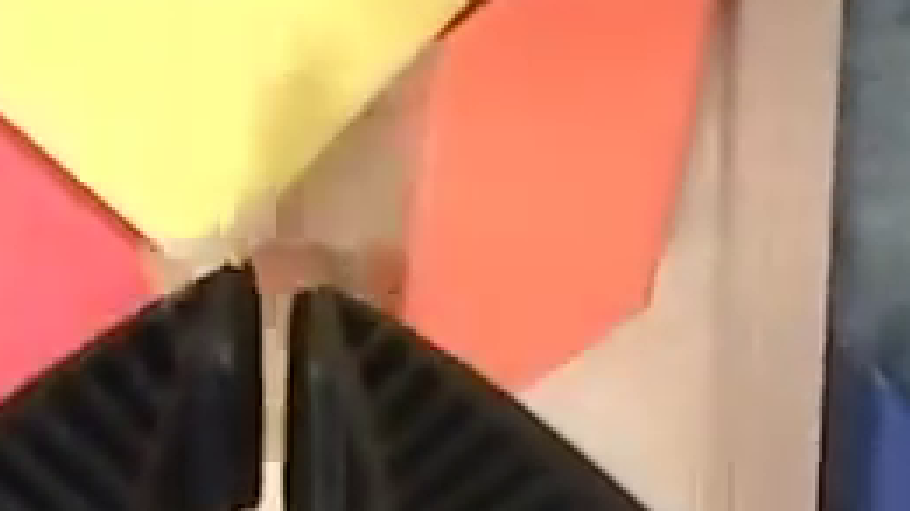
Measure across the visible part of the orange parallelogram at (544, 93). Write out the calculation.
Actual size ≈ 2.7 cm
Edge pixels: (423, 68), (694, 124)
Apparent size = √((694 − 423)² + (124 − 68)²) = 277 px
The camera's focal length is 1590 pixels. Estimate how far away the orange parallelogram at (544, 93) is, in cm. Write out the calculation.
Depth = focal length × actual size / apparent size = 1590 × 2.7 / 277 = 15.5 cm
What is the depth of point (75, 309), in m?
0.16
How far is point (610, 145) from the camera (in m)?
0.16
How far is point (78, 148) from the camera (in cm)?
15.7
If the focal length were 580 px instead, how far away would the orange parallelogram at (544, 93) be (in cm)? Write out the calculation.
Depth = focal length × actual size / apparent size = 580 × 2.7 / 277 = 5.7 cm
